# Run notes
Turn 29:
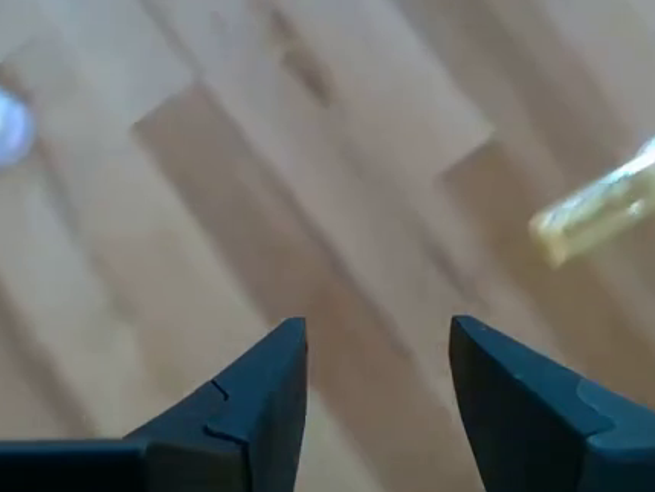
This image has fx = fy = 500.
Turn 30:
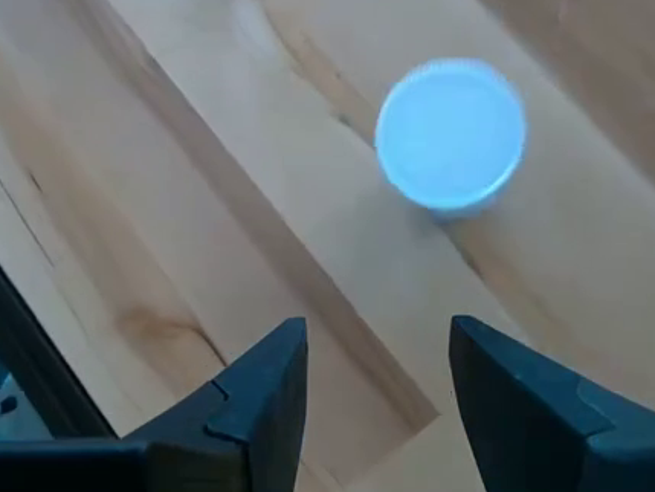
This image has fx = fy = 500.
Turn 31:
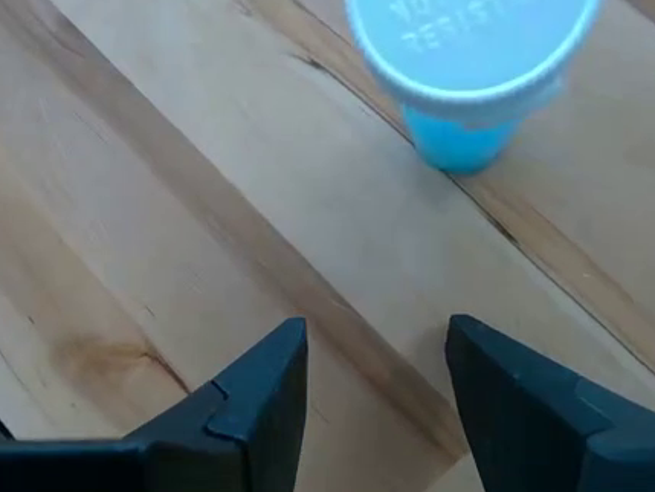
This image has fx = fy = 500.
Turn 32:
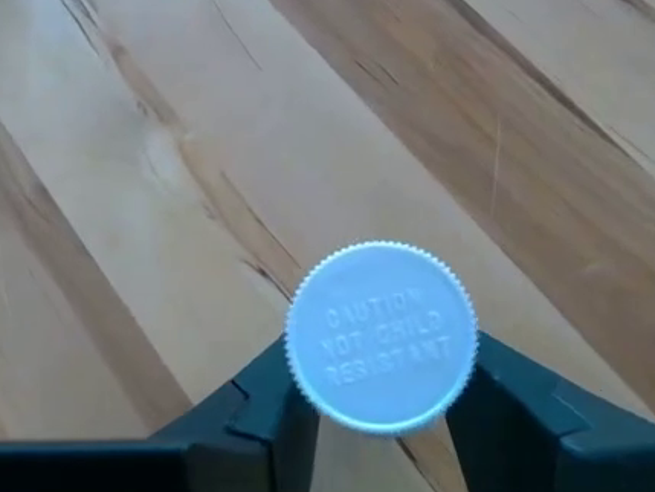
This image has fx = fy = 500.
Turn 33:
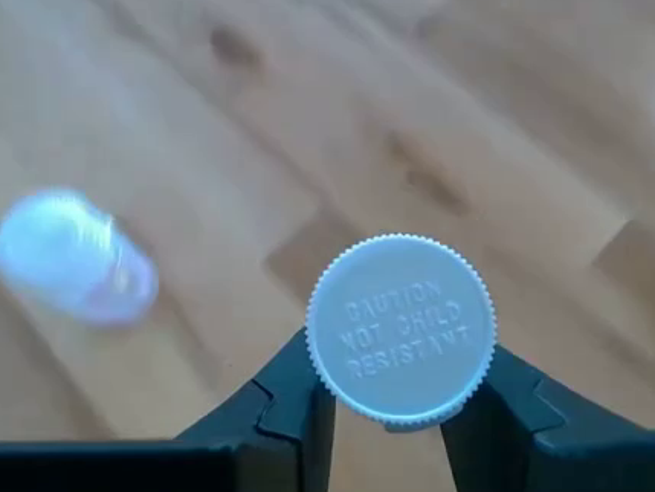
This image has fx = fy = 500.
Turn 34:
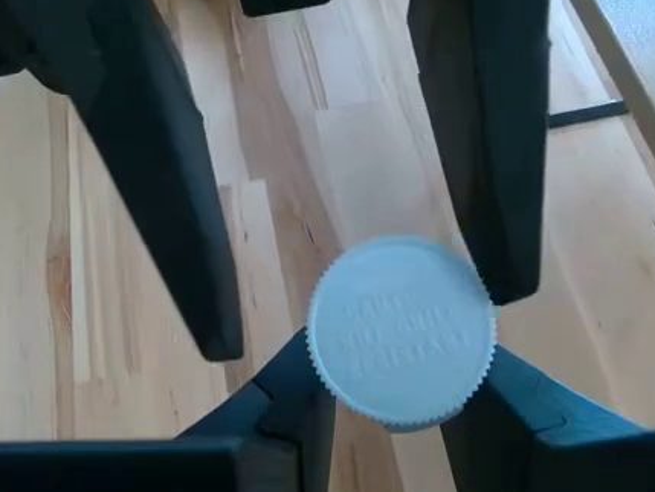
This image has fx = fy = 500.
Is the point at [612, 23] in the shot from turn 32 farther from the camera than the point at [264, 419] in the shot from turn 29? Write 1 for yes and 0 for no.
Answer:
1
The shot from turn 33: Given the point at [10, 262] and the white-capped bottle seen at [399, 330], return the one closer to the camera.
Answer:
the white-capped bottle seen at [399, 330]
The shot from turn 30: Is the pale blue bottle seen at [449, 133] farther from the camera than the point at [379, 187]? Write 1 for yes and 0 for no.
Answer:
0
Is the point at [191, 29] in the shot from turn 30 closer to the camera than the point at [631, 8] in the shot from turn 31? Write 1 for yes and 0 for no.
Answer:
0
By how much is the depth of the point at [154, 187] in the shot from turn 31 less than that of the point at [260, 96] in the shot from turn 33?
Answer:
11.8 centimetres
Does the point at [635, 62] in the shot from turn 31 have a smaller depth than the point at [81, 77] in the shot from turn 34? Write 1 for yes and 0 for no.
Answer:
0
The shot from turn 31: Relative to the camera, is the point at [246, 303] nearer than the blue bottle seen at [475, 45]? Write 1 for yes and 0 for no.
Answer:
0
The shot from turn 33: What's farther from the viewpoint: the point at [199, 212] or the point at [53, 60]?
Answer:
the point at [53, 60]
